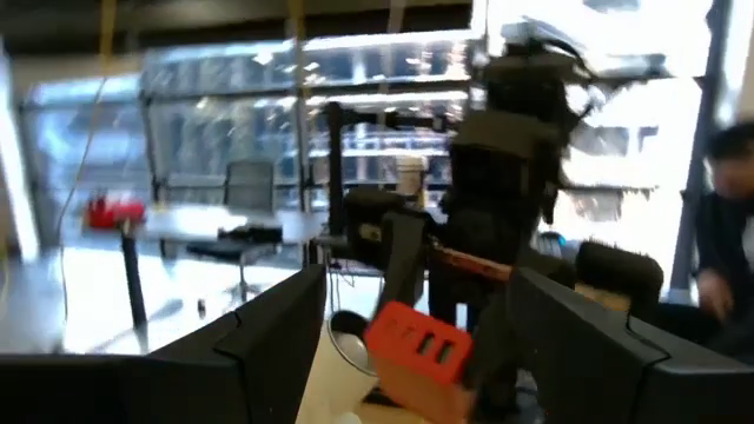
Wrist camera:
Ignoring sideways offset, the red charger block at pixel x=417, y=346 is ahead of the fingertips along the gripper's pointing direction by 5 cm.
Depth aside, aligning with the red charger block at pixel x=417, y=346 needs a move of 1 cm right and 6 cm down.
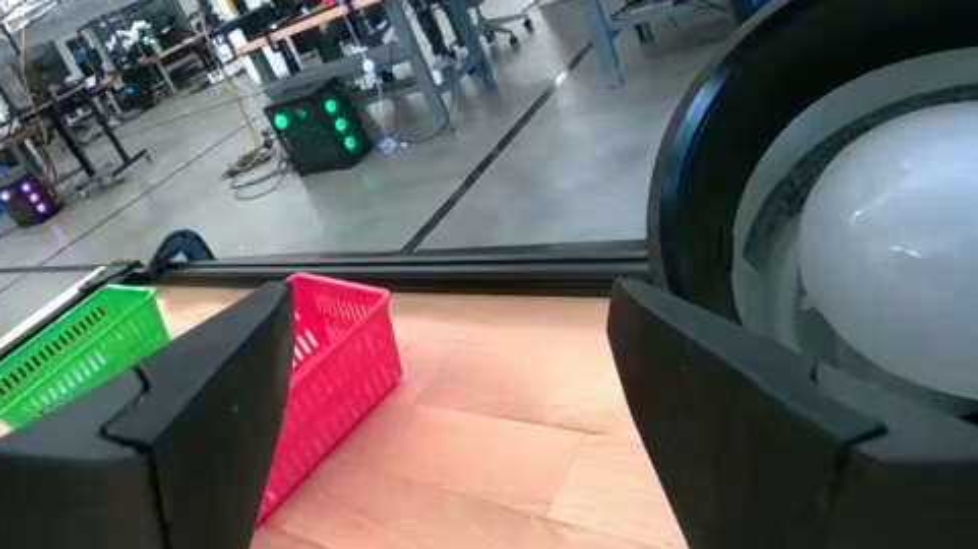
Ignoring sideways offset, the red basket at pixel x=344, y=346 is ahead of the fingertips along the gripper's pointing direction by 22 cm.
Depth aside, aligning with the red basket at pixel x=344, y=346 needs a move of 4 cm left and 15 cm down.
